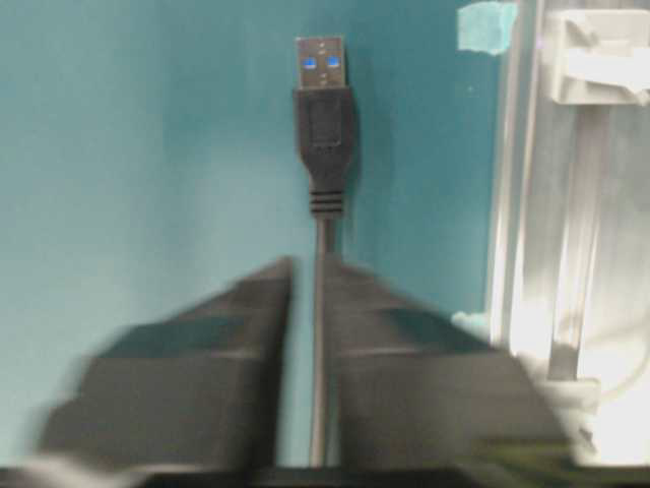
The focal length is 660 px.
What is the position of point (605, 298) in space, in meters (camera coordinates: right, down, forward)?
(0.076, 0.012, 0.177)

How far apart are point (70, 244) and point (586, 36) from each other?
0.150 meters

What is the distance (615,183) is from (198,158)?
11.1 centimetres

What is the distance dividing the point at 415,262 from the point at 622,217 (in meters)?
0.059

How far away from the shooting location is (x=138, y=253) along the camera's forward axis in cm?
19.9

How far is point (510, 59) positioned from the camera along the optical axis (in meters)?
0.171

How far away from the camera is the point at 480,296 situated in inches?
8.08

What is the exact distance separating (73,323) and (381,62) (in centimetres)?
12.3

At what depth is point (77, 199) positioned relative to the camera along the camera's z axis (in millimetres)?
192

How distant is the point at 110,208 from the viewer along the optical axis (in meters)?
0.194

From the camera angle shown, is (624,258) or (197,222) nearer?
(624,258)

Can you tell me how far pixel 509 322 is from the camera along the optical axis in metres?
0.184

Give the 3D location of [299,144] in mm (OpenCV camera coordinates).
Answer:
(-6, -29, 179)

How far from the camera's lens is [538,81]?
154 millimetres

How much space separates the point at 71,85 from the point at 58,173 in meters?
0.026

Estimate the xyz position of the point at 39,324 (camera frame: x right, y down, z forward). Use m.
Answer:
(-0.089, 0.022, 0.208)

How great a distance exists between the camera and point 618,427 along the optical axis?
19.6 cm

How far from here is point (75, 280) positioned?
0.202 meters

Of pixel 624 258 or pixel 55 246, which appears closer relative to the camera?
pixel 624 258

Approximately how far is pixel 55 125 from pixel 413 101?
10.0 cm
